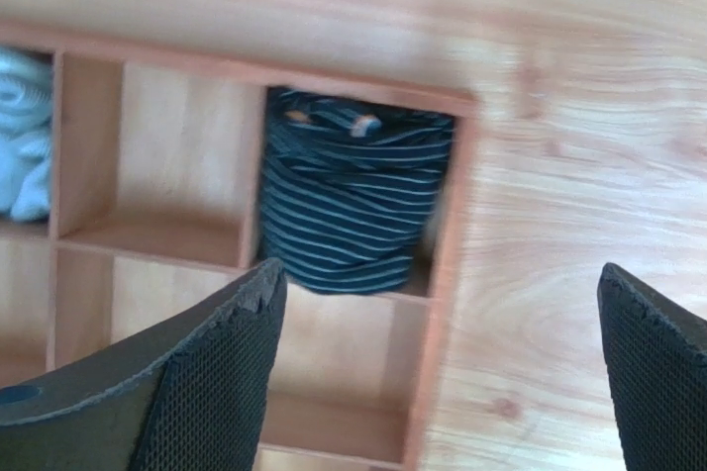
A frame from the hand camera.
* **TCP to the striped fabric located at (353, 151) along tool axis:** 10cm
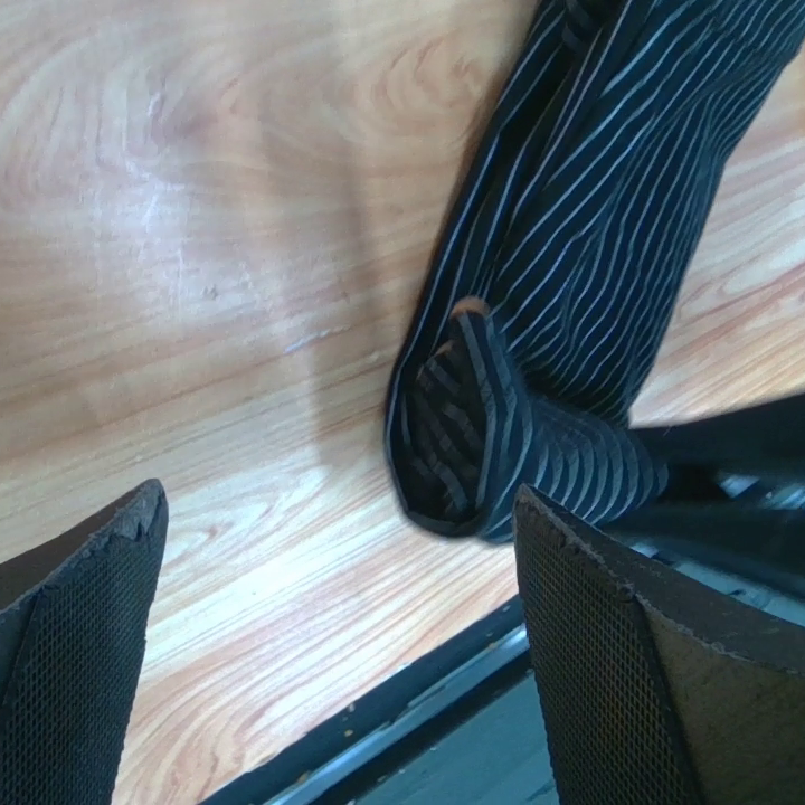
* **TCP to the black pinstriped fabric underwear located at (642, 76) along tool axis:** 10cm
